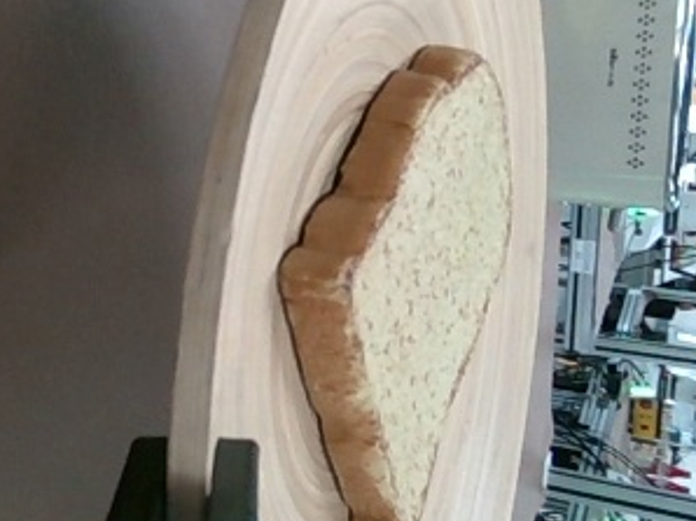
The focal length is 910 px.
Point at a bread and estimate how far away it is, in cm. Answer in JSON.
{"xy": [388, 279], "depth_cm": 22.0}
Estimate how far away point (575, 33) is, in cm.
76.2
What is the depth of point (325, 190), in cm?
22.1
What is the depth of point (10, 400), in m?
0.28
